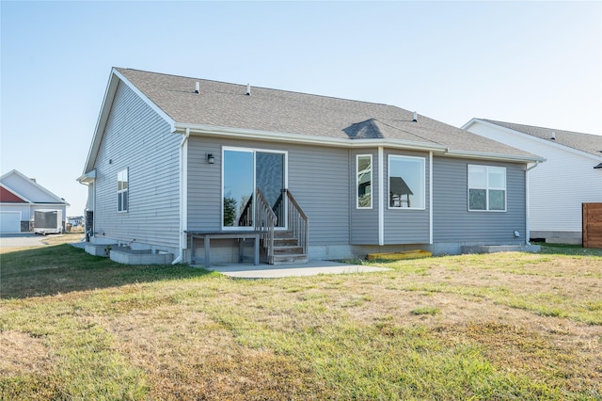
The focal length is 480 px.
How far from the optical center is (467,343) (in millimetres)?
4043

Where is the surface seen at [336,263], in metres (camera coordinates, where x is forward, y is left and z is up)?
(10.35, -0.76, -1.34)

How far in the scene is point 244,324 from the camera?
15.8 ft

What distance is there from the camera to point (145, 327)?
4840mm

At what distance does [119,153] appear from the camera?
1534 centimetres

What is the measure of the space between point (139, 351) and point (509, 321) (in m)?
3.46

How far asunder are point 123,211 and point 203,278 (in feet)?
25.9

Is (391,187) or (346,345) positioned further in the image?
(391,187)

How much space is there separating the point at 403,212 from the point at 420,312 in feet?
22.6

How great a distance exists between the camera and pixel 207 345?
4176 mm

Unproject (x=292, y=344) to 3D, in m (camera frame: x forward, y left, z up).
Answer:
(4.14, 0.08, -1.23)

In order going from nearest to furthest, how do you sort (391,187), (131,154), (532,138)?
(391,187) → (131,154) → (532,138)

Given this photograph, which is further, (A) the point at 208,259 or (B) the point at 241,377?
(A) the point at 208,259

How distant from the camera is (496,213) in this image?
13.8 meters

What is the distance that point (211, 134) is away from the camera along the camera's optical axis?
9.95 meters

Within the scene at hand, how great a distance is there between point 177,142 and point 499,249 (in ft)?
28.2

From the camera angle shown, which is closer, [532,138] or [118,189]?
[118,189]

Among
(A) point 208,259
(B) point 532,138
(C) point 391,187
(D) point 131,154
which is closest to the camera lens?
(A) point 208,259

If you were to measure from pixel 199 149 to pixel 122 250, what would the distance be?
3672mm

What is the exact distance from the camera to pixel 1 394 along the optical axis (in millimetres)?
3307

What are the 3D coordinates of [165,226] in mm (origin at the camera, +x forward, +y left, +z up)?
(10984, 3100, -590)

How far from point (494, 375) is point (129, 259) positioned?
8626mm

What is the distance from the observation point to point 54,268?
34.0 ft
